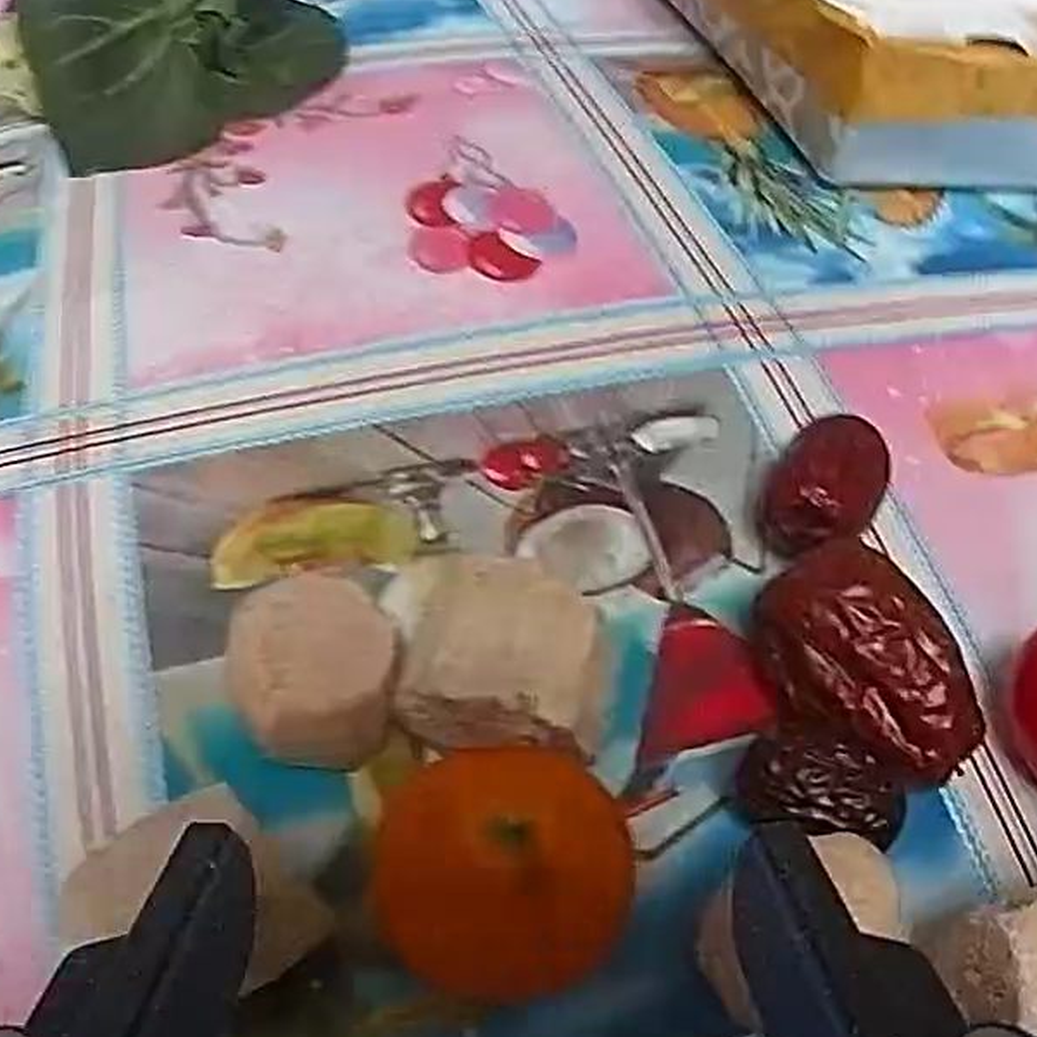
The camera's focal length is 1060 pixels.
Query: To get the yellow tray seen at (848, 97) to the large orange seen at (502, 873), which way does it have to go in the frame: down or up?
Result: down
Query: Moving the yellow tray seen at (848, 97) horizontally to reach the large orange seen at (502, 873): right or left?
Result: left
Query: When the large orange seen at (502, 873) is moved over to the yellow tray seen at (848, 97), does it end up farther from the camera or closer to it?
Result: farther
Query: Is a gripper opening of 3.3 inches wide enough to fit around the large orange seen at (502, 873)?
Result: yes
